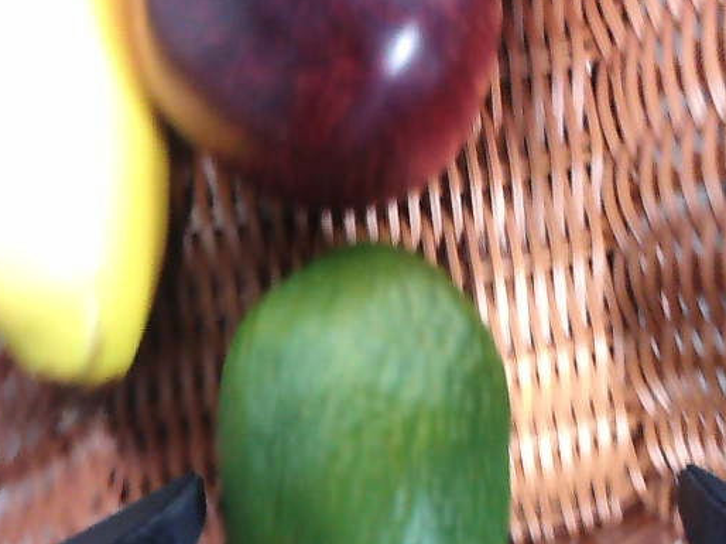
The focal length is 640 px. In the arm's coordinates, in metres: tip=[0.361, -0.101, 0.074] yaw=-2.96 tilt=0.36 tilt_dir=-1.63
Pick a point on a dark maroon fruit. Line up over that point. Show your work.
Dark maroon fruit: pixel (322, 77)
Where the gripper would land: (449, 486)
Gap right in the picture ~ -0.022 m
Gap up in the picture ~ 0.070 m
Picture right, in the arm's axes = (cos(yaw), sin(yaw)) = (cos(-2.96), sin(-2.96)) = (-0.984, -0.181)
Picture up, in the arm's axes = (-sin(yaw), cos(yaw)) = (0.181, -0.984)
Move = gap right * picture right + gap up * picture up = -0.022 * (-0.984, -0.181) + 0.070 * (0.181, -0.984) = (0.034, -0.065) m
Target = tip + move = (0.361, -0.101) + (0.034, -0.065) = (0.395, -0.166) m
Length of the move = sqrt(0.034**2 + (-0.065)**2) = 0.073 m
Lined up before the move (within 0.02 m)? 0.073 >= 0.02, so no
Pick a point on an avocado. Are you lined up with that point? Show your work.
Avocado: pixel (363, 452)
Where the gripper would land: (449, 486)
Gap right in the picture ~ -0.015 m
Gap up in the picture ~ 0.010 m
Picture right, in the arm's axes = (cos(yaw), sin(yaw)) = (cos(-2.96), sin(-2.96)) = (-0.984, -0.181)
Picture up, in the arm's axes = (-sin(yaw), cos(yaw)) = (0.181, -0.984)
Move = gap right * picture right + gap up * picture up = -0.015 * (-0.984, -0.181) + 0.010 * (0.181, -0.984) = (0.017, -0.007) m
Target = tip + move = (0.361, -0.101) + (0.017, -0.007) = (0.378, -0.108) m
Length of the move = sqrt(0.017**2 + (-0.007)**2) = 0.018 m
Lined up (within 0.02 m)? 0.018 < 0.02, so yes
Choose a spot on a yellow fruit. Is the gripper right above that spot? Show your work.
Yellow fruit: pixel (67, 204)
Where the gripper would land: (449, 486)
Gap right in the picture ~ -0.069 m
Gap up in the picture ~ 0.053 m
Picture right, in the arm's axes = (cos(yaw), sin(yaw)) = (cos(-2.96), sin(-2.96)) = (-0.984, -0.181)
Picture up, in the arm's axes = (-sin(yaw), cos(yaw)) = (0.181, -0.984)
Move = gap right * picture right + gap up * picture up = -0.069 * (-0.984, -0.181) + 0.053 * (0.181, -0.984) = (0.077, -0.040) m
Target = tip + move = (0.361, -0.101) + (0.077, -0.040) = (0.438, -0.141) m
Length of the move = sqrt(0.077**2 + (-0.040)**2) = 0.087 m
Lined up (within 0.02 m)? 0.087 >= 0.02, so no
